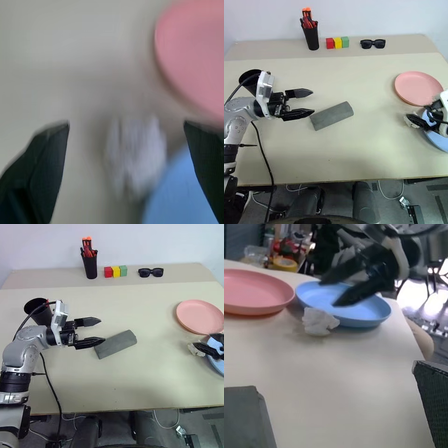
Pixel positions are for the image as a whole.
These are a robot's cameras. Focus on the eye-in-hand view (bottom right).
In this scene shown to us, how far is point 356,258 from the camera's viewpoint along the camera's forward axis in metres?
0.411

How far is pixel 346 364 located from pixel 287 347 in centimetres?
8.8

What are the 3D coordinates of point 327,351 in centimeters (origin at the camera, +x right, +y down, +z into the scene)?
(-1.4, 2.3, 41.5)

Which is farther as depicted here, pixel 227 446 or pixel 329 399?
pixel 329 399

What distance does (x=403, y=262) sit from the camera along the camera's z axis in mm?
385

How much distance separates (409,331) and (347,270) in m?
0.207

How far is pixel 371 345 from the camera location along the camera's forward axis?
0.465 m

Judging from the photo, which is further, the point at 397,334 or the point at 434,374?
the point at 397,334

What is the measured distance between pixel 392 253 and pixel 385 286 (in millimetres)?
43

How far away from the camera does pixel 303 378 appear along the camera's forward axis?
0.343m

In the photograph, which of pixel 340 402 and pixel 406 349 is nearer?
pixel 340 402

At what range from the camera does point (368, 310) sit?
1.929 feet

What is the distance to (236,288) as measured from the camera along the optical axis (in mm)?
534

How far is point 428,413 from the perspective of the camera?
0.098m

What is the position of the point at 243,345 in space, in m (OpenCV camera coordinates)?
(-0.130, 0.014, 0.374)

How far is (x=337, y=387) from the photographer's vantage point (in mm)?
344

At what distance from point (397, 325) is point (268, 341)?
278 millimetres
